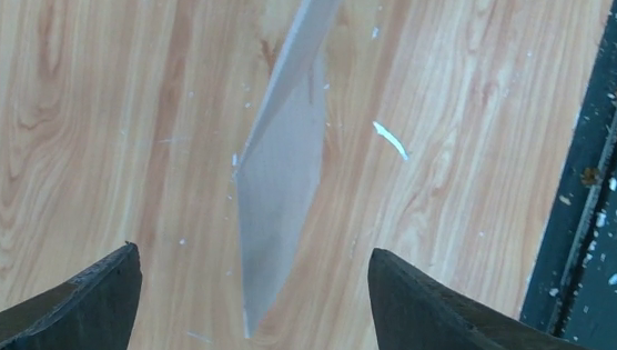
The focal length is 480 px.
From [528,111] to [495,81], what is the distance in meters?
0.029

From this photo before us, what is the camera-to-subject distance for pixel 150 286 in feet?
1.111

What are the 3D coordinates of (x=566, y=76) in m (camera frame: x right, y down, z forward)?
(0.162, -0.062, 0.324)

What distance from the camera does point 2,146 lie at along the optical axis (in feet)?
1.104

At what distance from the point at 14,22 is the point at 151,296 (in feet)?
0.729

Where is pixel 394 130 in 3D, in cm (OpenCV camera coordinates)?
(5.6, -2.9, 32.8)

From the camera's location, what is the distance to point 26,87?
1.095 feet

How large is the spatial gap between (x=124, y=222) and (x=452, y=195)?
0.753 ft

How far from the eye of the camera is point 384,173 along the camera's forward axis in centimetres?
33.0

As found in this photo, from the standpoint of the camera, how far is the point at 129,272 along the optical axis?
0.131m

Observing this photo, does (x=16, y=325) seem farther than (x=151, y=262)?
No

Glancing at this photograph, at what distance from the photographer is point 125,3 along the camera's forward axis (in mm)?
329

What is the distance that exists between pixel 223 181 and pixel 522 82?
0.675ft

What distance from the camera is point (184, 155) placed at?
333 mm

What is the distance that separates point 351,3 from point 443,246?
0.564 ft

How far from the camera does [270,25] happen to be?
32.7 centimetres

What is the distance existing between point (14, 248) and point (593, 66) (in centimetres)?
42.0

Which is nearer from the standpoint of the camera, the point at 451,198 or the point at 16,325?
the point at 16,325

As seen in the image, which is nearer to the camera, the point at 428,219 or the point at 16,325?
the point at 16,325

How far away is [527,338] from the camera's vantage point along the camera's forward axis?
85 mm

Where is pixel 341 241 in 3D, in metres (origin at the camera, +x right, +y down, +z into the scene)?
(0.022, 0.046, 0.333)
